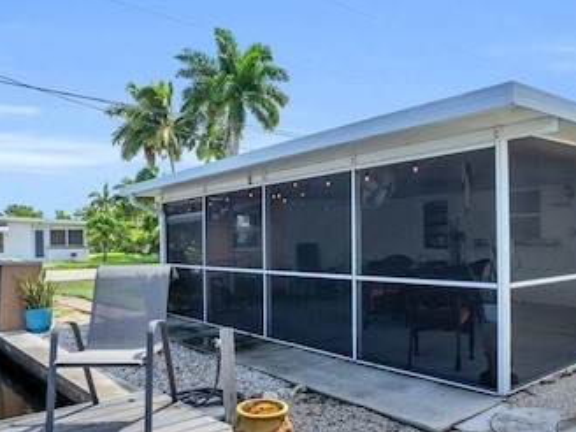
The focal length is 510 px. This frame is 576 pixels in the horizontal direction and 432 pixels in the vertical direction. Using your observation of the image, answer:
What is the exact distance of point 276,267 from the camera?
677 cm

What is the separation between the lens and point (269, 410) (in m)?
2.77

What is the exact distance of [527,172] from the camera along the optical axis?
442 cm

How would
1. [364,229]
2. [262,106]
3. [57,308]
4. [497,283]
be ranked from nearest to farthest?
1. [497,283]
2. [364,229]
3. [57,308]
4. [262,106]

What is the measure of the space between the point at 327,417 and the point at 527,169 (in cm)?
274

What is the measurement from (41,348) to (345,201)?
4219 mm

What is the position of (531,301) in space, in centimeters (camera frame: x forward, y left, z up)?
(444, -221, -77)

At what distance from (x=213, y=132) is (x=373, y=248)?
59.6ft

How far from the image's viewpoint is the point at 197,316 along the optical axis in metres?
8.77

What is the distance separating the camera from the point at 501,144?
4179 millimetres

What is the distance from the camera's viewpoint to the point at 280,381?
16.1 ft

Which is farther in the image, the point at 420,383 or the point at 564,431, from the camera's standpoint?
the point at 420,383

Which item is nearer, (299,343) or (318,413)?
(318,413)

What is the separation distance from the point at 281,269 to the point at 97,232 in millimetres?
27155

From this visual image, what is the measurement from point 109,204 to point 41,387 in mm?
32803

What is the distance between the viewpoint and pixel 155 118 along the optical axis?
24.2 metres

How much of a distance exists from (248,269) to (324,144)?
2.88 metres

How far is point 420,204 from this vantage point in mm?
4823

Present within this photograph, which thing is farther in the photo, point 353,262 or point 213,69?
point 213,69

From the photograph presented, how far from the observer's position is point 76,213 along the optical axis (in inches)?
1700

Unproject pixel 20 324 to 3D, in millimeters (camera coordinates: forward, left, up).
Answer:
(8075, 4080, -1679)

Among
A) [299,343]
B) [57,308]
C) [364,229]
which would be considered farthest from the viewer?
[57,308]

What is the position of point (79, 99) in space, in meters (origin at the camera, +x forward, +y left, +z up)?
(13.31, 5.11, 2.86)
